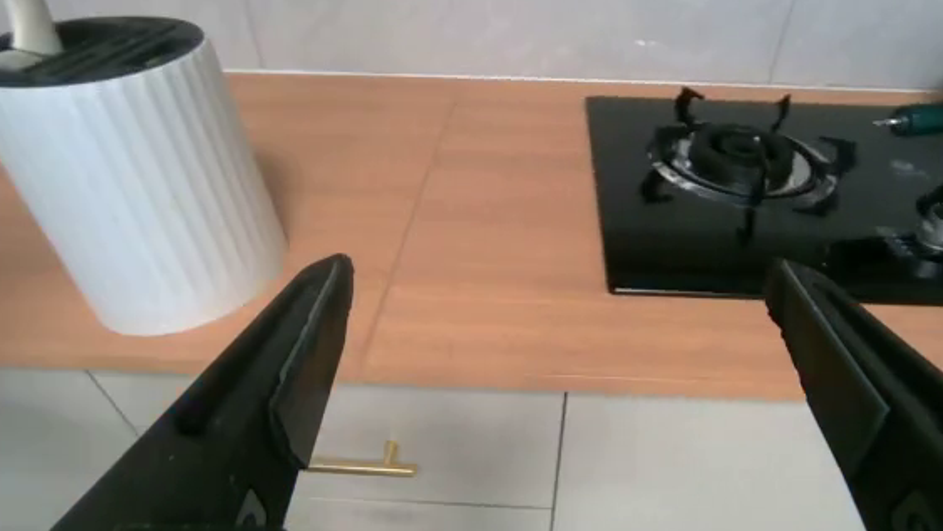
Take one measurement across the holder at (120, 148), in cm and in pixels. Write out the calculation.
True size ≈ 23.3 cm
Edge pixels: (72, 21), (189, 326)
Size in pixels = √((189 − 72)² + (326 − 21)²) = 327 px
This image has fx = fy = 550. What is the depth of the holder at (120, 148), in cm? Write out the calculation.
Depth = focal length × true size ÷ size in pixels = 550 × 23.3 ÷ 327 = 39.2 cm
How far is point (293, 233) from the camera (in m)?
0.53
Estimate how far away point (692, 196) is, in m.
0.58
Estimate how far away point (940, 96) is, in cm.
80.5
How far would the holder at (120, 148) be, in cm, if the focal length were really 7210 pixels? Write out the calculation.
Depth = focal length × true size ÷ size in pixels = 7210 × 23.3 ÷ 327 = 513.7 cm
